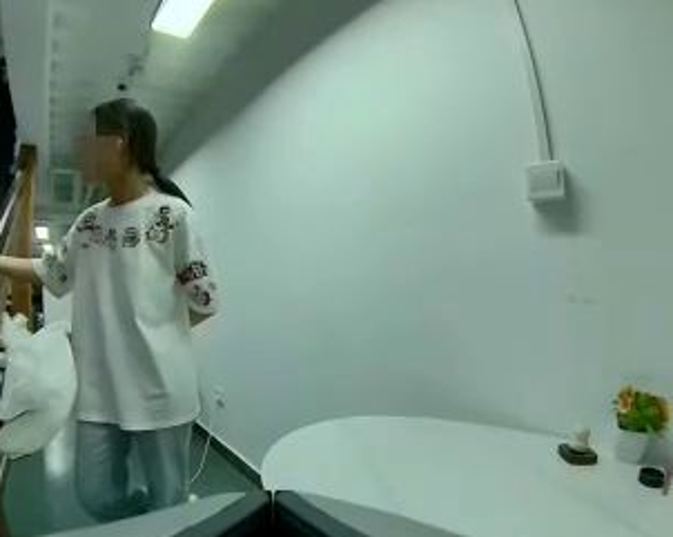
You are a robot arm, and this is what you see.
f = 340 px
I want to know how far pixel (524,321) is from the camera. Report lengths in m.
Roughly 0.807 m from the viewpoint.
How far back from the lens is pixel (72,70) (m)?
1.779 m or so.
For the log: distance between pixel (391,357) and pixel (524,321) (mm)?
Roughly 435 mm in a straight line.
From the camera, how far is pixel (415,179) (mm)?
1080 mm or so.
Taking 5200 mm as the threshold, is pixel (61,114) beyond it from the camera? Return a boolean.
False
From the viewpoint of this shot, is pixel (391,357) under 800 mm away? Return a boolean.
False
